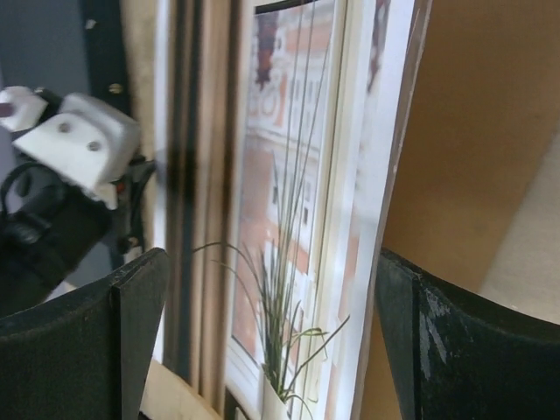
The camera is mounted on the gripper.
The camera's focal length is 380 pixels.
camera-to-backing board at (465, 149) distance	0.20 m
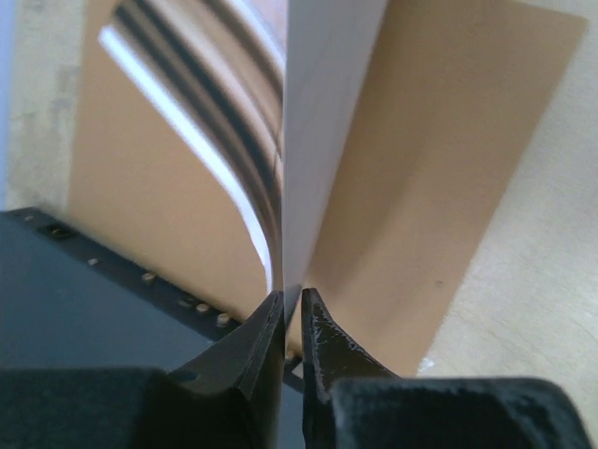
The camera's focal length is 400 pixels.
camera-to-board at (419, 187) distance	0.28 m
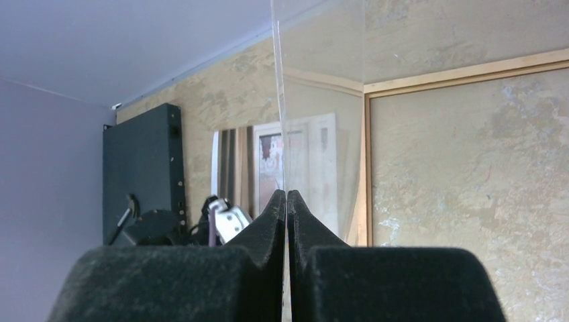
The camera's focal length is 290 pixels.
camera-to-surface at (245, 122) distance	0.63 m
